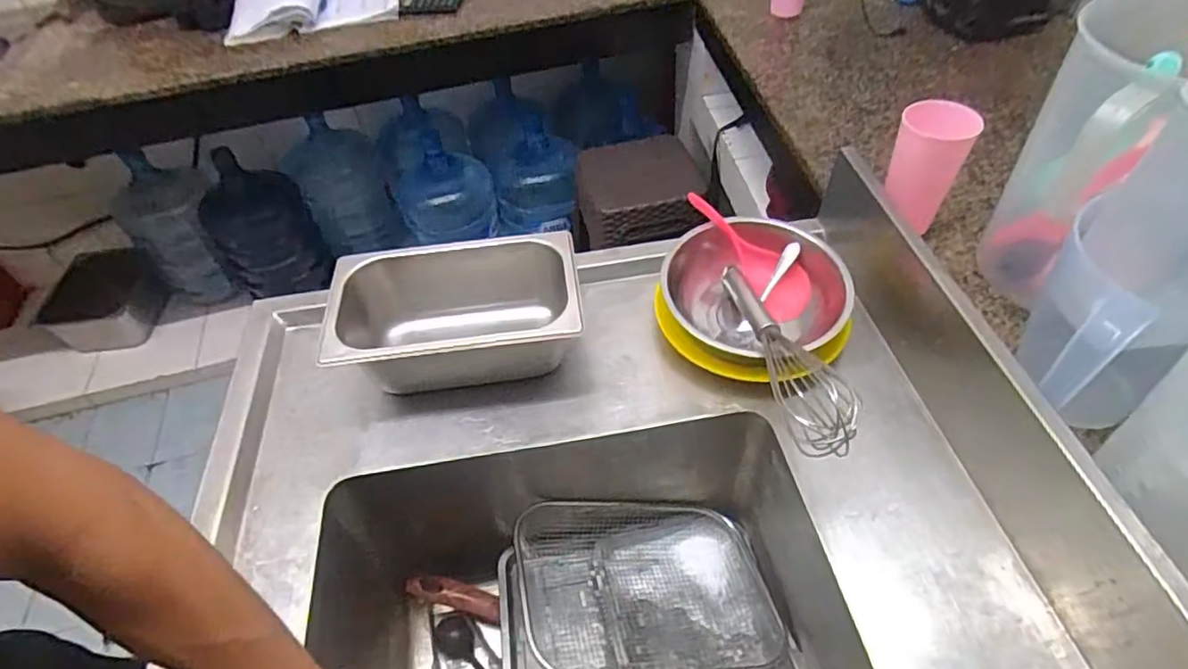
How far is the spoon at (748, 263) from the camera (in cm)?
72.8
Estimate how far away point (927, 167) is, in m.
0.68
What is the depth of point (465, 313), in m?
0.63
